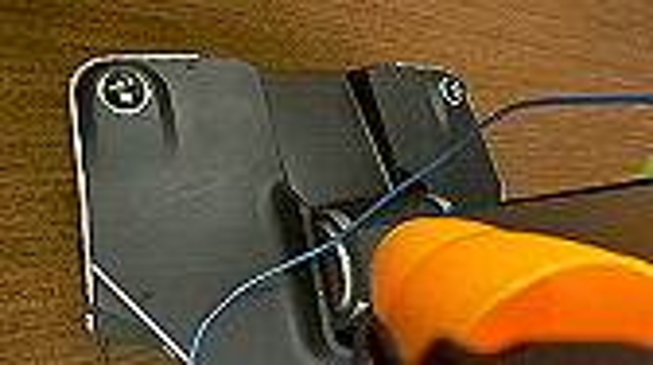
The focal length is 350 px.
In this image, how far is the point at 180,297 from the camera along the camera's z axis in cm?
37.2

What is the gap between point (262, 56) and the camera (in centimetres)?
67.5

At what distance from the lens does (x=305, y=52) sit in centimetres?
71.2

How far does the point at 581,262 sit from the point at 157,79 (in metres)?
0.461

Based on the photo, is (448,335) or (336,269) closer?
(448,335)

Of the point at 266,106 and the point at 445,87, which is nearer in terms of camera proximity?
the point at 266,106

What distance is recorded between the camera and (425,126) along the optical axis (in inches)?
24.25

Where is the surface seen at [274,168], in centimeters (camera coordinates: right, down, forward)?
(-6.8, -1.8, 45.8)

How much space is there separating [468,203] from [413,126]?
0.528 ft

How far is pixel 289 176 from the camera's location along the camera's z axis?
1.650 feet

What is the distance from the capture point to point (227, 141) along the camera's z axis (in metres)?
0.450

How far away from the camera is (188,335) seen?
1.188ft

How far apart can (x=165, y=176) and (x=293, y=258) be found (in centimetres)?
17.6

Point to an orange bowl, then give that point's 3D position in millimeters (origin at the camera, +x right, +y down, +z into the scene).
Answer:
[507, 293], at (56, 35, 110)

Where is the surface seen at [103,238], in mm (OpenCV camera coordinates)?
(-229, 58, 363)

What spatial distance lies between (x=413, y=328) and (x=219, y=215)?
12.81 inches

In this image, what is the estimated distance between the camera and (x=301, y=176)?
20.15 inches

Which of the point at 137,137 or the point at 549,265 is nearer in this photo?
the point at 549,265
